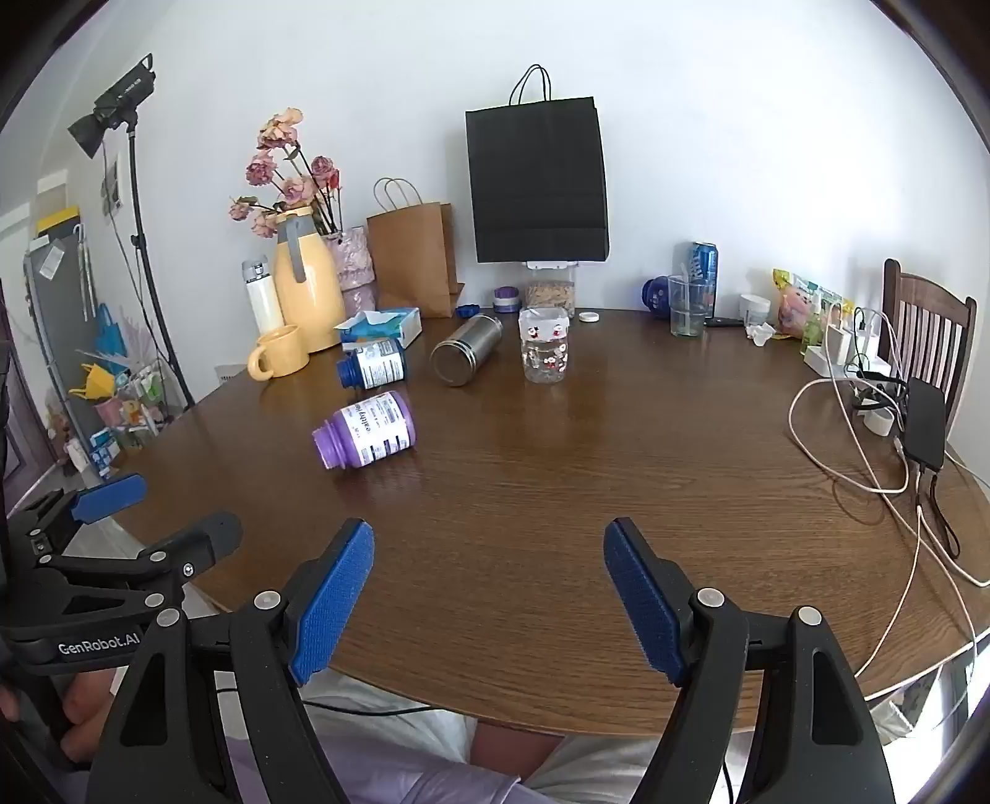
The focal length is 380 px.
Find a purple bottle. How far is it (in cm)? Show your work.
Pixel: (365, 431)
Endpoints: (352, 404), (375, 459)
Span in pixels = √((375 - 352)² + (459 - 404)²) = 60 px
True span ≈ 5.9 cm
Distance from the camera = focal length · true span / span in pixels = 380 · 5.9 / 60 = 37.4 cm
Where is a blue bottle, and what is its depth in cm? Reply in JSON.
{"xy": [376, 364], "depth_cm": 51.0}
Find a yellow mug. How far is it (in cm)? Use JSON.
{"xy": [283, 353], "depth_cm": 62.5}
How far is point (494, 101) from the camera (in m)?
0.595
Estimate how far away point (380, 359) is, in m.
0.511
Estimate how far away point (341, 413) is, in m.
0.360
